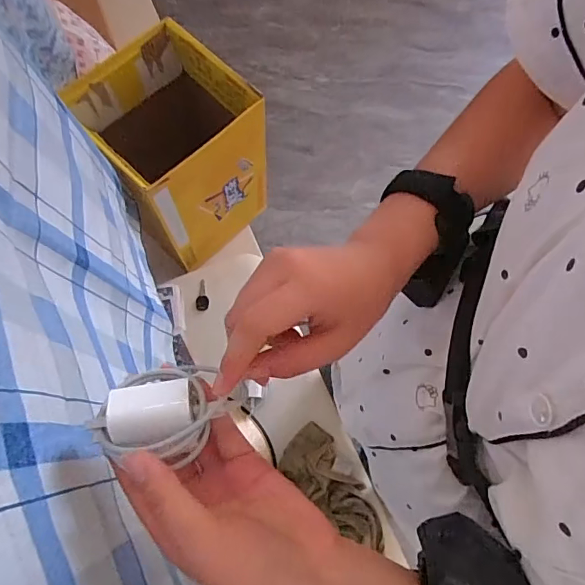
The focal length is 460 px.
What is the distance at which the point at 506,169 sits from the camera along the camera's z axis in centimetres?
34.2

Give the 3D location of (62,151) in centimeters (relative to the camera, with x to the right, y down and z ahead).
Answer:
(-20.7, -12.6, 41.5)

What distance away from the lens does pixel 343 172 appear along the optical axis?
1427mm

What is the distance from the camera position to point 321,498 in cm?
70.4

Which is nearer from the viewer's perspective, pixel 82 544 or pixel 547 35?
pixel 82 544

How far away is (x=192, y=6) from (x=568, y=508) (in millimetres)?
1700

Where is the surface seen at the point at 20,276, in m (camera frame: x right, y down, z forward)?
(-0.179, -0.010, 0.304)

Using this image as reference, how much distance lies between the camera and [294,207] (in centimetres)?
138.5

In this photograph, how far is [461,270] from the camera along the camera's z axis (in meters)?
0.36

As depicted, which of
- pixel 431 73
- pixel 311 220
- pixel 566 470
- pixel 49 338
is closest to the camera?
pixel 566 470

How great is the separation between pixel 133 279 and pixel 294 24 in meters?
1.34

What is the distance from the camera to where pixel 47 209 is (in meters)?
0.37

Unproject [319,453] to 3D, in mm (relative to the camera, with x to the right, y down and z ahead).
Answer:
(44, 257, 737)

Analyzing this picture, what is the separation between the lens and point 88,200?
449mm

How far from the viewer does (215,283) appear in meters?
0.84

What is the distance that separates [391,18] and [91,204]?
147.7 centimetres

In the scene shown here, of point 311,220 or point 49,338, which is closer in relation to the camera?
point 49,338

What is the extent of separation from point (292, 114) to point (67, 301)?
1233 millimetres

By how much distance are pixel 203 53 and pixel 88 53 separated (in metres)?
0.39

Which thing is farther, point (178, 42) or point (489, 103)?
point (178, 42)

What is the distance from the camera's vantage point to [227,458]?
0.889ft

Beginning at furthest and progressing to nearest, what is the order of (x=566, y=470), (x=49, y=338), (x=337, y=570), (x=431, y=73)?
(x=431, y=73)
(x=49, y=338)
(x=337, y=570)
(x=566, y=470)

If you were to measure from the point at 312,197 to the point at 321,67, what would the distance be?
45.3 centimetres
